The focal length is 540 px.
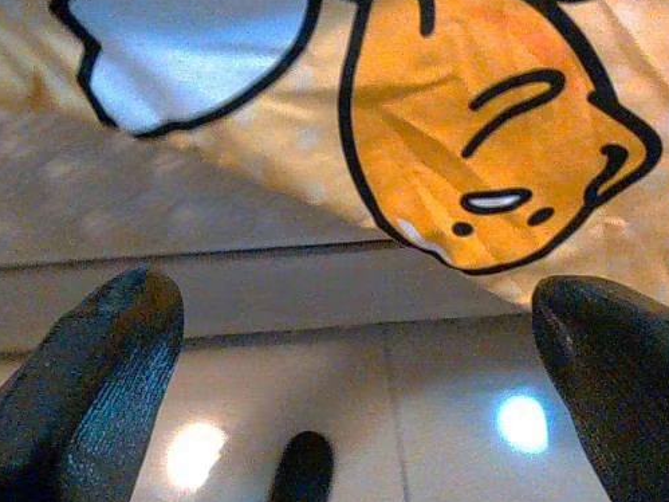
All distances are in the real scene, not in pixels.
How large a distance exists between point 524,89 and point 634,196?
0.074 m

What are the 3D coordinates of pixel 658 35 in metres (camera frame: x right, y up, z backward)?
(0.125, 0.083, -0.212)

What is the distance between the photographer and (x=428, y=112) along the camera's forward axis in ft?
0.780

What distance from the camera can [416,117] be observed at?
24.0 cm

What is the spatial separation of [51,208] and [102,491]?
365 mm

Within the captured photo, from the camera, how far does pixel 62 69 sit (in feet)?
0.727

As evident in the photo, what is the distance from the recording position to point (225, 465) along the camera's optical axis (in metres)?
0.639

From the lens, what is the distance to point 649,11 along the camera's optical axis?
208mm

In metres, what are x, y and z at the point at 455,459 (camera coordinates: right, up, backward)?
(0.140, -0.243, -0.638)

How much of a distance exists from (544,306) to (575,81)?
0.164m

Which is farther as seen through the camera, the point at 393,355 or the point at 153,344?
the point at 393,355

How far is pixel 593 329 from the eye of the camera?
0.087 meters

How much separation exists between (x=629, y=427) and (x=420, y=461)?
603 mm

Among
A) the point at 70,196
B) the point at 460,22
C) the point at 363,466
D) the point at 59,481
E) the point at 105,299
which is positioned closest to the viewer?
the point at 59,481

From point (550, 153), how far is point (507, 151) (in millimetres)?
19

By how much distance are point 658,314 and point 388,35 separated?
0.566 feet

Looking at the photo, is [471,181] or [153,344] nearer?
[153,344]

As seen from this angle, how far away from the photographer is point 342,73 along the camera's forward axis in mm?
227

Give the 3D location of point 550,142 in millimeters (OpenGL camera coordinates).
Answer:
(97, 49, -247)

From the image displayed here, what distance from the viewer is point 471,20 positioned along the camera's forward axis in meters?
0.219

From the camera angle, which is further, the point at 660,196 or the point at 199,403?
the point at 199,403

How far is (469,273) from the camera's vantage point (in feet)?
0.942

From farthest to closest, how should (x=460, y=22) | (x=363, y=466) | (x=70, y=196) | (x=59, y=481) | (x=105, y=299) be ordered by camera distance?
1. (x=363, y=466)
2. (x=70, y=196)
3. (x=460, y=22)
4. (x=105, y=299)
5. (x=59, y=481)
